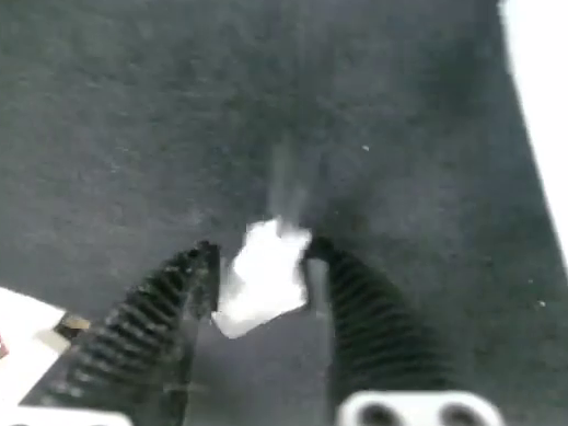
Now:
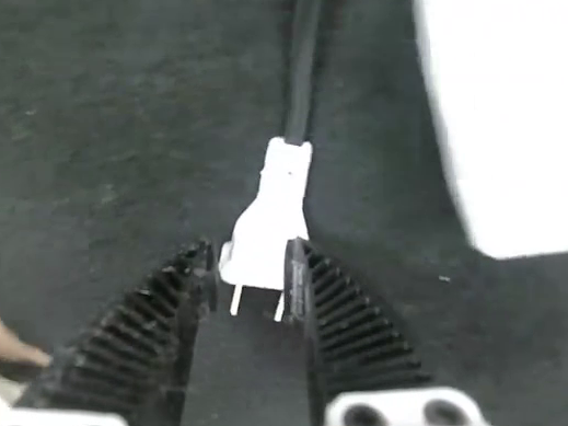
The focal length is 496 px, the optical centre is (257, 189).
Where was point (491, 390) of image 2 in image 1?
[555, 372]
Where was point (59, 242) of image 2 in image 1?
[131, 252]
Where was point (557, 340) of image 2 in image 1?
out of view
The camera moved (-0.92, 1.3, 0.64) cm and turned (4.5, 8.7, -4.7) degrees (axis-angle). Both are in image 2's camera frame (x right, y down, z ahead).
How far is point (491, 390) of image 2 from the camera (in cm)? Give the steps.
In image 1: (555, 372)
Lens distortion: small
Without the rotation = (555, 372) rotated by (-4.5, -8.7, 4.7) degrees = (452, 422)
Shift in x = 452 − 491 = -39 px
Pixels from centre = 452 − 257 = 195 px
Depth = (focal length × move right − pixels from centre × move ahead) ÷ shift = (496 × (-0.92) − 195 × 0.64) ÷ (-39) = (-456.32 − 124.8) ÷ (-39) = -581.12 ÷ (-39) = 14.9 cm
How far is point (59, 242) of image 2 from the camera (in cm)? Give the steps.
In image 1: (131, 252)
Lens distortion: small
Without the rotation = (131, 252) rotated by (-4.5, -8.7, 4.7) degrees = (38, 282)
Shift in y = 282 − 242 = 40 px
Pixels from centre = 282 − 189 = 93 px
Depth = (focal length × move down − pixels from centre × move ahead) ÷ shift = (496 × 1.3 − 93 × 0.64) ÷ 40 = (644.8 − 59.52) ÷ 40 = 585.28 ÷ 40 = 14.6 cm
